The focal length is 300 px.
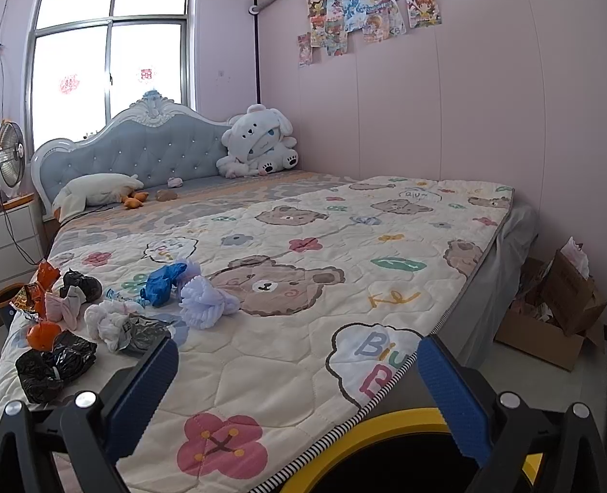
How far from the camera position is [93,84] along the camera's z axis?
66.99 inches

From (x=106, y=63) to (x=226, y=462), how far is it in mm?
2766

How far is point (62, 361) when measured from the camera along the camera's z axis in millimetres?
230

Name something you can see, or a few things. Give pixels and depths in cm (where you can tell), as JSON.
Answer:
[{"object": "black bag", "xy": [54, 364]}, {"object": "yellow-rimmed black bin", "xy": [349, 440], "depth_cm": 23.6}, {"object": "cardboard box", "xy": [553, 306]}]

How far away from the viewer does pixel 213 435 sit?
22.4 centimetres

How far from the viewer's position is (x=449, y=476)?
241 mm

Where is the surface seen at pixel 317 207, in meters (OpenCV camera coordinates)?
(0.049, -0.139, 1.056)

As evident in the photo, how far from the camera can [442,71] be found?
4.284 ft

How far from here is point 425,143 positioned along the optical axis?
60.97 inches

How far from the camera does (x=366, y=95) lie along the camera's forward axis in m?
1.75

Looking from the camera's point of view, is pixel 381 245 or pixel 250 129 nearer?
pixel 381 245

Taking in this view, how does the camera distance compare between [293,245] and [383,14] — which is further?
[383,14]

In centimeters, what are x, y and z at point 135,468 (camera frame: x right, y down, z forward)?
(-14.4, 19.0, 16.9)

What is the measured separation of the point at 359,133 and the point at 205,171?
1262 millimetres

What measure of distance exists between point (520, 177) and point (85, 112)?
3003 millimetres

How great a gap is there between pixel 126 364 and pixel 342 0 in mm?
2360

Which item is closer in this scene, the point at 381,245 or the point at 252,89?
the point at 381,245

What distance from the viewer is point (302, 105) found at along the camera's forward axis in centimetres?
222.4
